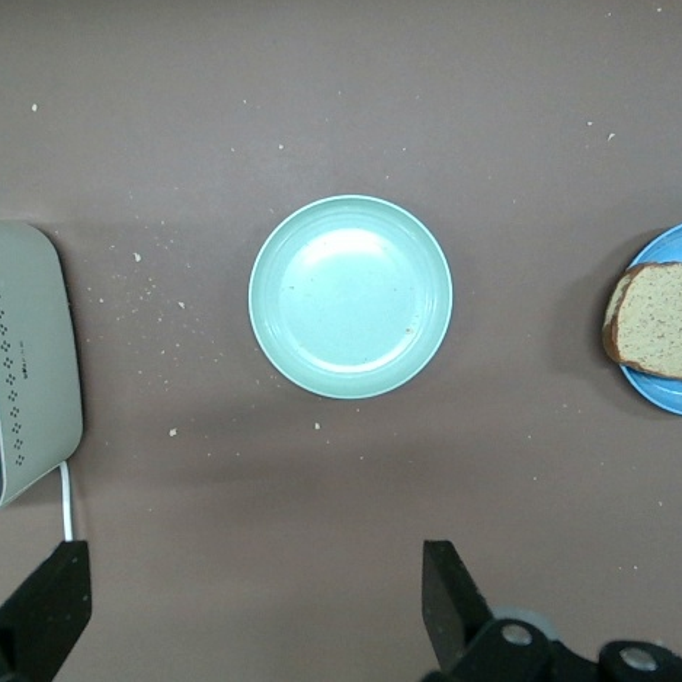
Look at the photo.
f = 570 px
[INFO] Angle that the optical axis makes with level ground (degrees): 82
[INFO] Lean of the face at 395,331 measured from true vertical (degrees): 89
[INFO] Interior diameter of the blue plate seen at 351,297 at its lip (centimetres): 19
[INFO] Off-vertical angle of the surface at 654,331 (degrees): 82
